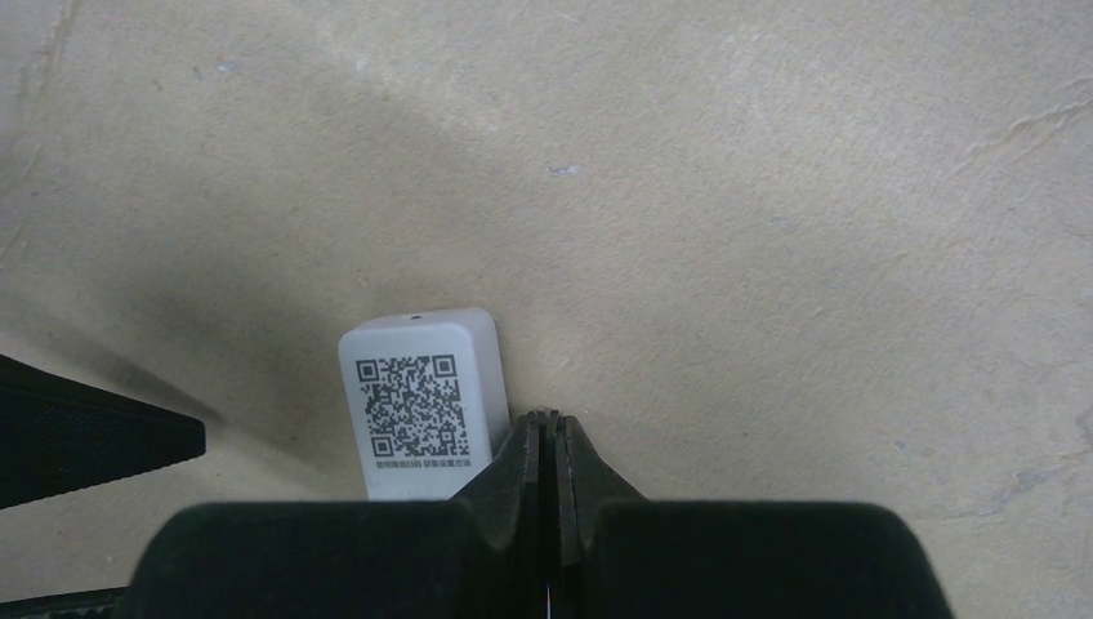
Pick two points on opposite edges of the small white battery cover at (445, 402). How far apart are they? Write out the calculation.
Real span ≈ 3.7 cm
Edges: (352, 417), (504, 393)
Span in the image = √((504 - 352)² + (417 - 393)²) = 154 px
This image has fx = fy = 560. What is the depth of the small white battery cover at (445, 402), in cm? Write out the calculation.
Depth = focal length × real span / span in the image = 560 × 3.7 / 154 = 13.5 cm
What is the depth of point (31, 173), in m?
0.151
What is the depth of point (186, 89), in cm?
14.4
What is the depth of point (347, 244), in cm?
15.0
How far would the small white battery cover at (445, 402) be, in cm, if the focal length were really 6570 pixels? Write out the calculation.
Depth = focal length × real span / span in the image = 6570 × 3.7 / 154 = 157.9 cm
